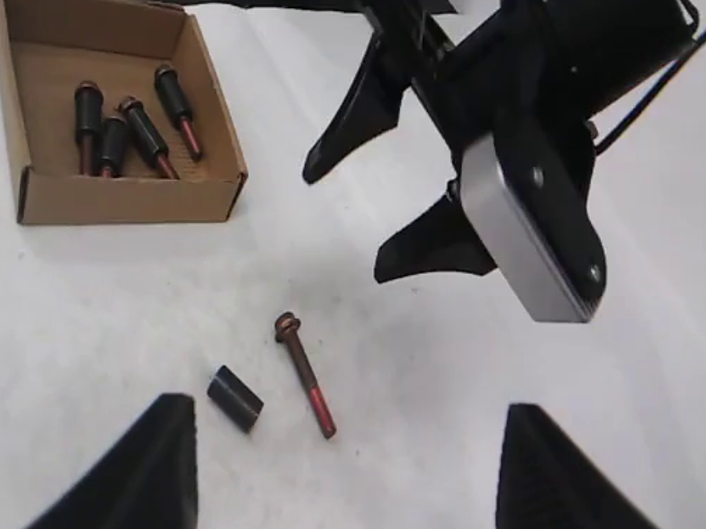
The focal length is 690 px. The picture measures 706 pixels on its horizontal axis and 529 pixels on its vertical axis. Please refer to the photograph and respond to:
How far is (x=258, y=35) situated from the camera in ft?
1.993

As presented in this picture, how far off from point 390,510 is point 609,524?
30.5cm

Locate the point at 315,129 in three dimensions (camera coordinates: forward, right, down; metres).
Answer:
(0.544, -0.030, -0.107)

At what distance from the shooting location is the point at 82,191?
1.225 feet

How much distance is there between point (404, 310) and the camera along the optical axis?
475 mm

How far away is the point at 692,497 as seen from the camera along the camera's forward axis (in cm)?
47.7

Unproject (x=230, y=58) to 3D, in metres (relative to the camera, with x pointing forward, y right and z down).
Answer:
(0.569, -0.101, -0.171)

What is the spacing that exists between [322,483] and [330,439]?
0.99 inches

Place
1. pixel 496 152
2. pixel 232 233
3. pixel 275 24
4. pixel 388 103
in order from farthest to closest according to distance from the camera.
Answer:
pixel 275 24 → pixel 232 233 → pixel 388 103 → pixel 496 152

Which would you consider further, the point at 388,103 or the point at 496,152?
the point at 388,103

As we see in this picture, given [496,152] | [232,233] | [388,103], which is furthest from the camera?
[232,233]

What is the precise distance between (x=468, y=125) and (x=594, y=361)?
0.325m

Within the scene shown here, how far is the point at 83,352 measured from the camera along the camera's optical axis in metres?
0.346

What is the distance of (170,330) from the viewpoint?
0.379 metres

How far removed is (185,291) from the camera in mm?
401

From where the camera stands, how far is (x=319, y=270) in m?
0.463

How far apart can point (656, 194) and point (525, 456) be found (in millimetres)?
579

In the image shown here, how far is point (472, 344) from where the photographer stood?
1.577 ft

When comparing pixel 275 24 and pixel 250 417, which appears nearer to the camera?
pixel 250 417

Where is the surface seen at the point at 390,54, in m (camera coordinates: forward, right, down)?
(0.274, 0.015, -0.084)

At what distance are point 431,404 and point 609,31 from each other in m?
0.259

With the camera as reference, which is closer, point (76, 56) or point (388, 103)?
point (388, 103)

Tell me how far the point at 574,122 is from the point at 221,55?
385 millimetres
